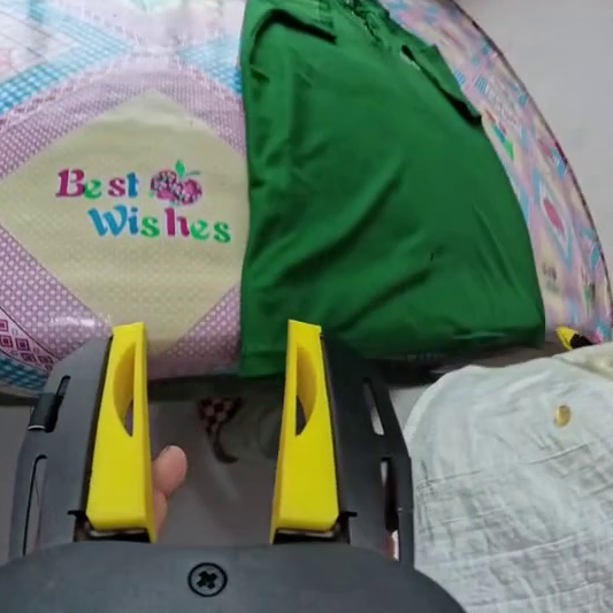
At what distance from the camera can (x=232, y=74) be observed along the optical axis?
282 mm

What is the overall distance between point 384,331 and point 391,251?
83 millimetres

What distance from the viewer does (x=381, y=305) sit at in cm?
30.3

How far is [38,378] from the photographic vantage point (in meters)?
0.16

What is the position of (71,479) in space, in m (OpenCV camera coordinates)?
(-0.052, 0.040, 0.054)

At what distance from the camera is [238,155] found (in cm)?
25.5

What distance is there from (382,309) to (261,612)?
0.28 meters

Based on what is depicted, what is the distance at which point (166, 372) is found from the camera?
8.12 inches

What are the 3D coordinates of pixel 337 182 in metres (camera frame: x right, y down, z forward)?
(0.033, -0.118, 0.304)

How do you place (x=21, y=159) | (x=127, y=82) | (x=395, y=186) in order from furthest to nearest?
(x=395, y=186), (x=127, y=82), (x=21, y=159)

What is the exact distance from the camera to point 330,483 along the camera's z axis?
0.07 m

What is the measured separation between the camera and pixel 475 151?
0.54 m

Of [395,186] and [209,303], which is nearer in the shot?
[209,303]

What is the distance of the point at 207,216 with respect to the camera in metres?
0.23

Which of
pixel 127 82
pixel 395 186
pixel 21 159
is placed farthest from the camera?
pixel 395 186

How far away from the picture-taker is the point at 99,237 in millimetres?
184

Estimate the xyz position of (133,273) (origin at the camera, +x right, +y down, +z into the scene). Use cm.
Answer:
(-11.2, -2.4, 19.2)

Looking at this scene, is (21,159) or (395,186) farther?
(395,186)

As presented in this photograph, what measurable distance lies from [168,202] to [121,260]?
0.06 m

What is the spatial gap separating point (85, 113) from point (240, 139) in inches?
5.28

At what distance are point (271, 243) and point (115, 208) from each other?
0.12m

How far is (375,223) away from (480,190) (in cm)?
30.1
